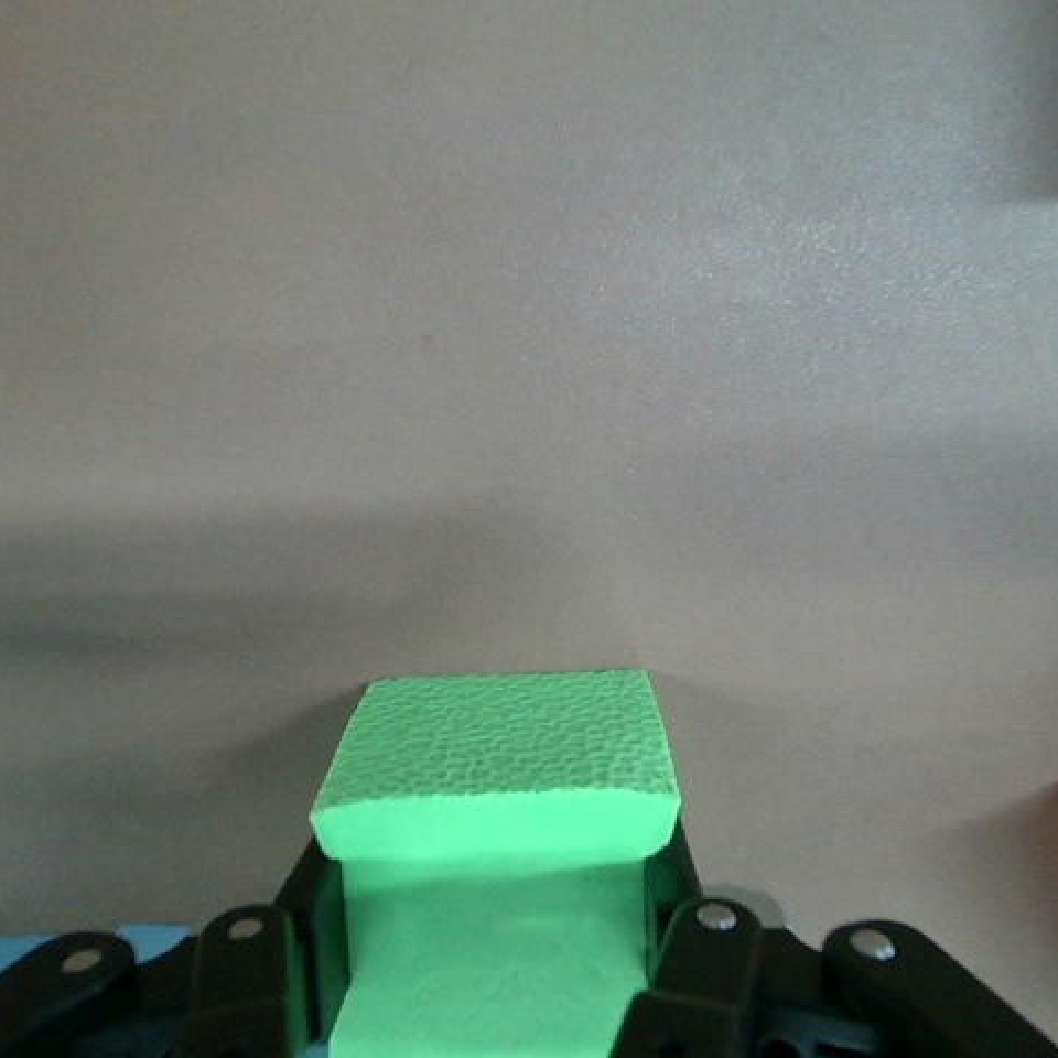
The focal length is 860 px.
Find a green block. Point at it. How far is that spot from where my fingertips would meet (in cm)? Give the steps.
Where the fingertips would meet: at (501, 843), depth ≈ 16.4 cm
Green block: at (492, 810), depth ≈ 13.2 cm
Forward = object depth − fingertip depth = 13.2 − 16.4 = -3.2 cm
Right of the fingertips ≈ 0.1 cm
Down from the fingertips ≈ -1.7 cm
Distance = √(forward² + right² + down²) = √((-3.2)² + 0.1² + (-1.7)²) = 3.6 cm
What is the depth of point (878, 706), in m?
0.192
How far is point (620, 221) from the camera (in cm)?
17.8
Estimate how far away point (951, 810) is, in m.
0.196
